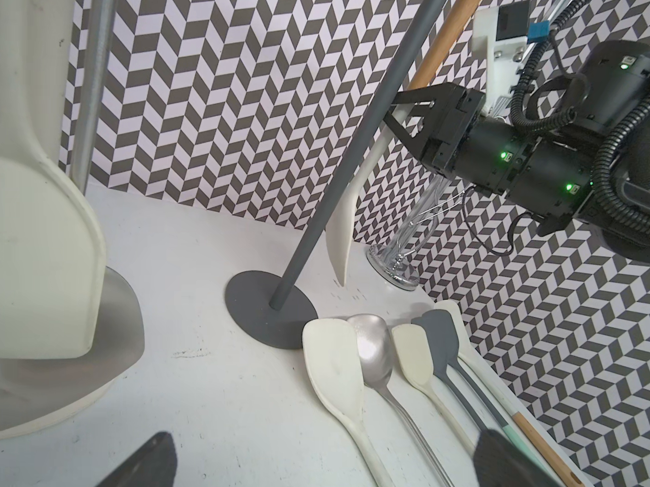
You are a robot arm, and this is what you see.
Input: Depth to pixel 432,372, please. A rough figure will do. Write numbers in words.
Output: forty-nine centimetres
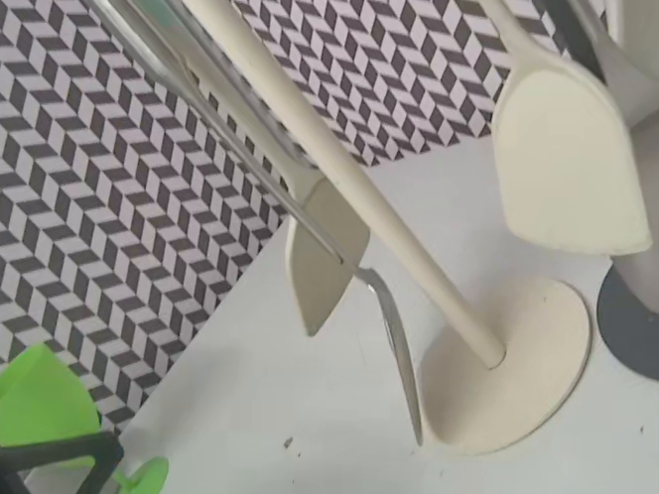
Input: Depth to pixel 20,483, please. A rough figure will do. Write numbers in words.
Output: thirty-five centimetres
